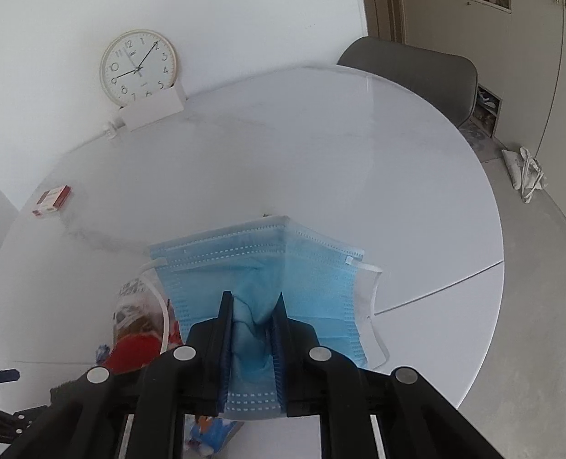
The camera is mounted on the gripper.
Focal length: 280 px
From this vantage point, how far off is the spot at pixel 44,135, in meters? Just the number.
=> 0.698
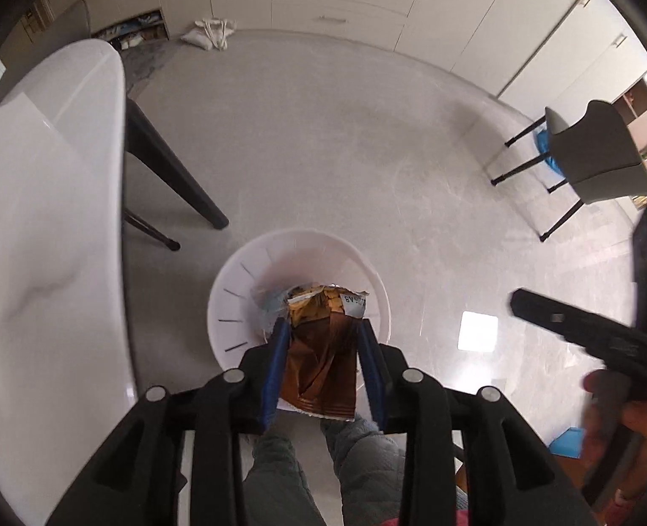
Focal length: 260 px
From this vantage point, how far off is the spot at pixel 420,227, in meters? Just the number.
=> 0.976
